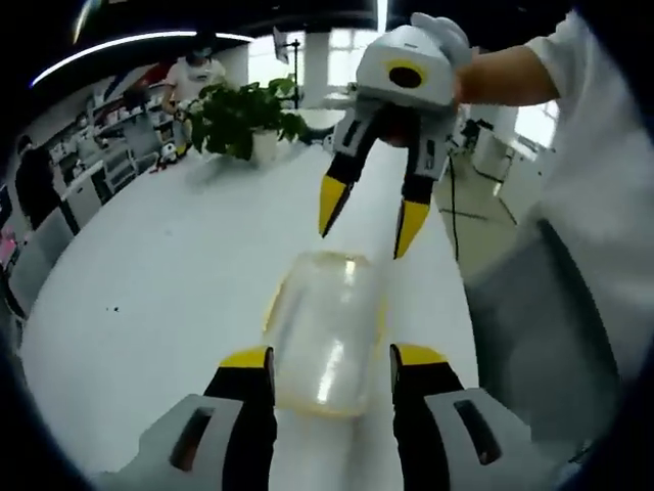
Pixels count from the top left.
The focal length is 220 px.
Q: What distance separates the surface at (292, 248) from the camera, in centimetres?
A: The camera is 36.8 centimetres from the surface at (292, 248).
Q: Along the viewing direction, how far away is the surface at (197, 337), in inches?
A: It's 9.2 inches away.
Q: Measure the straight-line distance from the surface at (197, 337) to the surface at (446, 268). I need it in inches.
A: I'd say 16.1 inches.
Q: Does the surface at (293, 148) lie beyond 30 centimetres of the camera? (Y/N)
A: Y
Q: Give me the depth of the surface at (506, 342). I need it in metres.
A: Around 0.214 metres.
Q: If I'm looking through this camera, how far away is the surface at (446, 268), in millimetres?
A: I'd estimate 345 millimetres.
